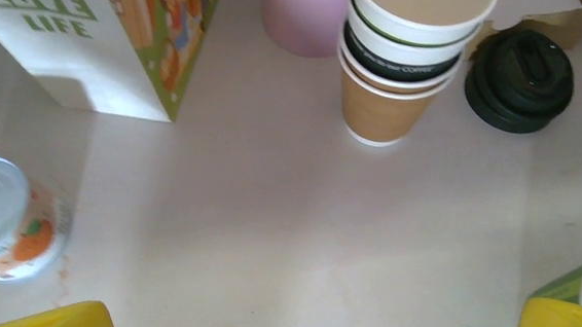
Query: After a 30 centimetres push forward along its pointing axis, is the end effector still shy of the small round container seen at (x=23, y=220)? Write 1 for yes and 0 for no.
Result: 0
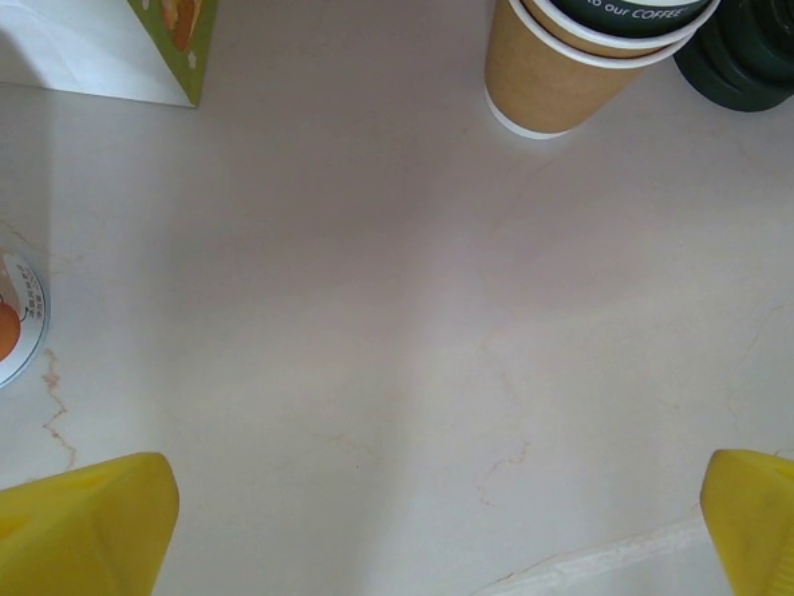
Query: After a 30 centimetres push forward along its pointing axis, is the end effector still shy of the small round container seen at (x=24, y=310)? Write 1 for yes and 0 for no.
Result: 0
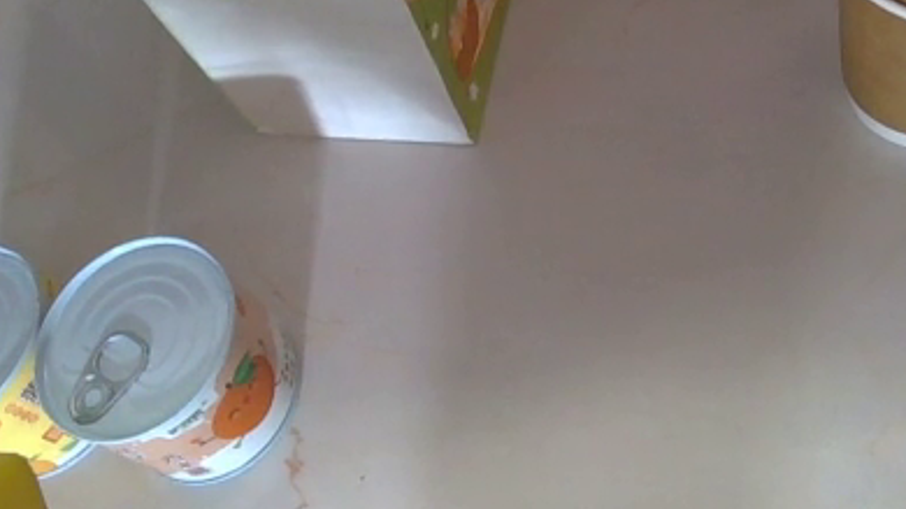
Query: After a 8 centimetres push forward along its pointing axis, is the end effector still shy of the small tin seen at (x=168, y=368)? Write 1 for yes and 0 for no.
Result: 1
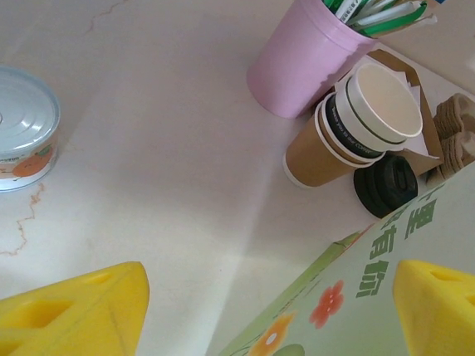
Query: After a 7.1 centimetres push forward along its pointing axis, is the end effector still shy of the can seen at (x=29, y=107)? Write 1 for yes and 0 for no.
Result: 1
